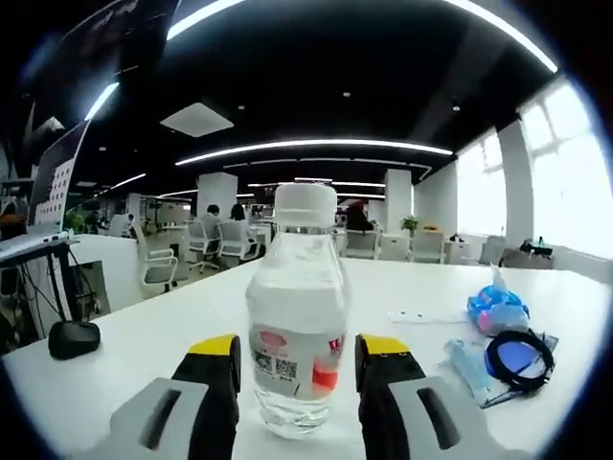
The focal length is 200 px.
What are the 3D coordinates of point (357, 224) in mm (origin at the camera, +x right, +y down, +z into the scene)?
(749, -242, 2661)

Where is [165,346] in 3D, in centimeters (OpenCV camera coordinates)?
(-18.0, 13.6, 19.5)

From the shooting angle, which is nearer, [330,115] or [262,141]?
[330,115]

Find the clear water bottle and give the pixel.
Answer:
(297, 317)

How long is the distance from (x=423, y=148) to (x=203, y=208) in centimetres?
558.7

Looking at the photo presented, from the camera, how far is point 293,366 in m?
0.091

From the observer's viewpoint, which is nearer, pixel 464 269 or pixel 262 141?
pixel 464 269

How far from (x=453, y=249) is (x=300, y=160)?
4239 millimetres

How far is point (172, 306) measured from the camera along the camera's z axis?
31.6 cm

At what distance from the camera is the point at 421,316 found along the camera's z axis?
0.313 meters

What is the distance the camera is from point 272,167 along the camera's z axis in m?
5.284

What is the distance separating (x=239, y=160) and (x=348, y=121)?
2966 mm

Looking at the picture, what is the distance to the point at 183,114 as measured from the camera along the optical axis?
260.8 cm

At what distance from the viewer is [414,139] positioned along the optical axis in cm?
351.3

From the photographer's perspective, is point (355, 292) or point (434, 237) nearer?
point (355, 292)

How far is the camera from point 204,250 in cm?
324.8

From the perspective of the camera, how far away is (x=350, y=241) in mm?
2655

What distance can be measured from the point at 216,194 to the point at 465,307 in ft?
17.899
